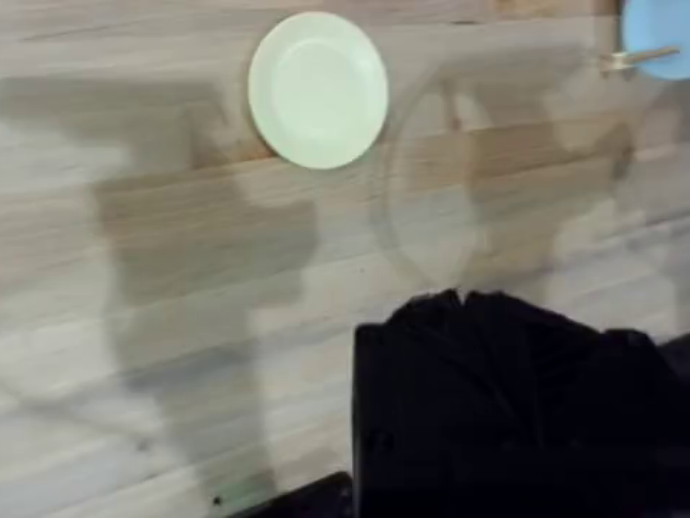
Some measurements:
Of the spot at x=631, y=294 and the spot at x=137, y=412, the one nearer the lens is the spot at x=137, y=412.
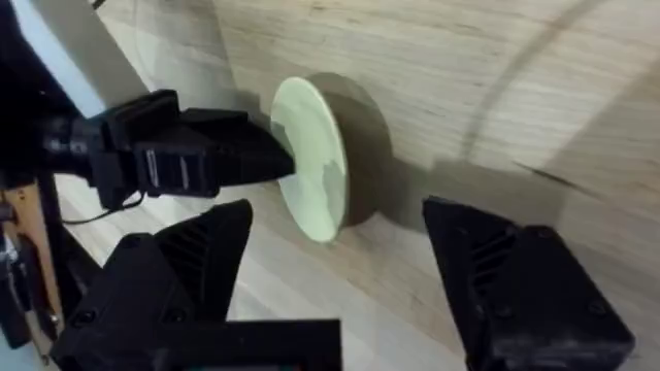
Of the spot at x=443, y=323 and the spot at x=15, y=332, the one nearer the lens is the spot at x=443, y=323.
